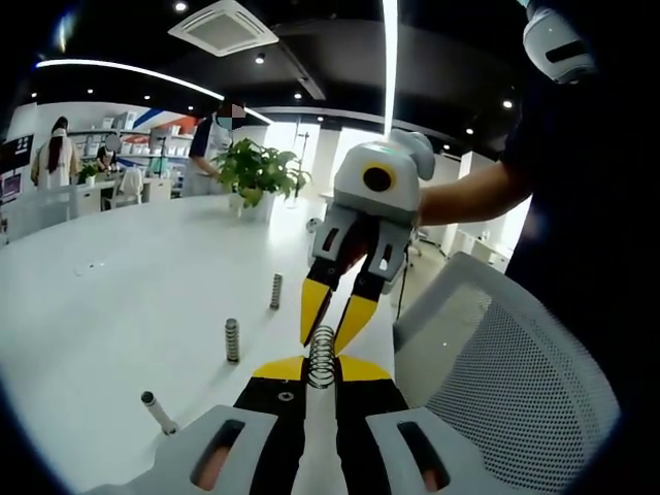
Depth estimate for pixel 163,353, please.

0.181 meters or so.

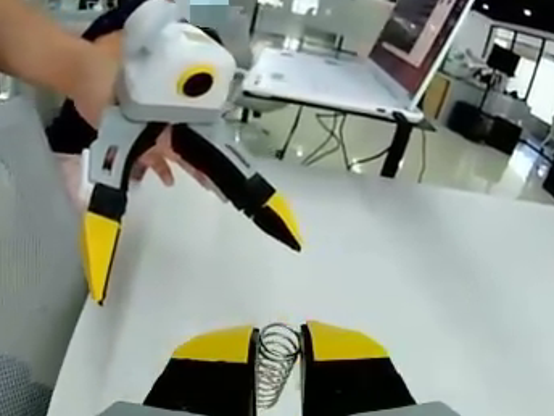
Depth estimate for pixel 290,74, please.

0.523 meters or so.

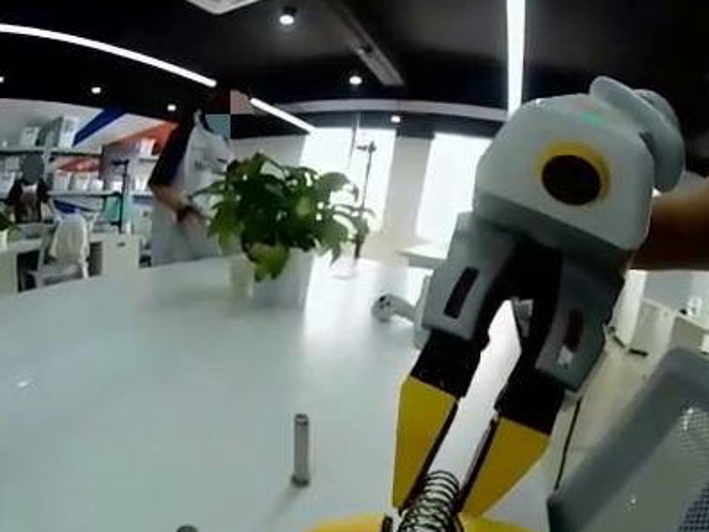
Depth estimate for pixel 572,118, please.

0.112 meters or so.

